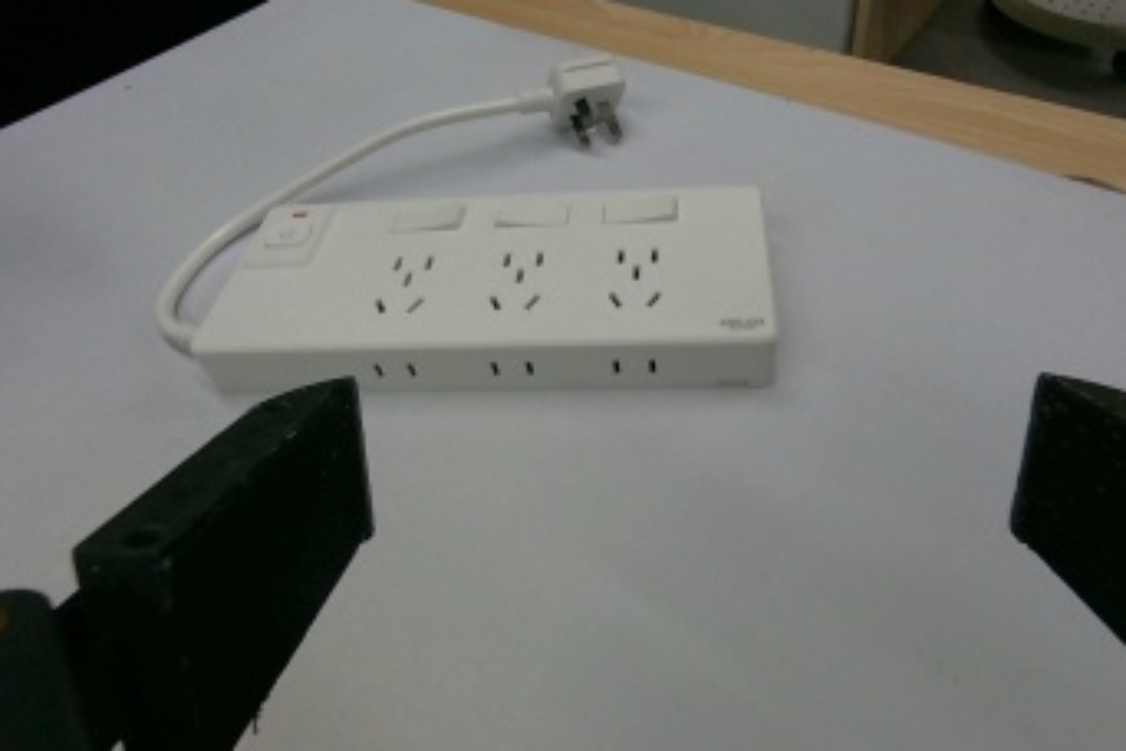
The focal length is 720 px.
Tell me which of the power strip at (548, 291) and the plug at (587, 80) is more distant from the lens.
=> The plug.
What would the power strip at (548, 291) measure tip to tip? Roughly is fine.
=> 0.21 m.
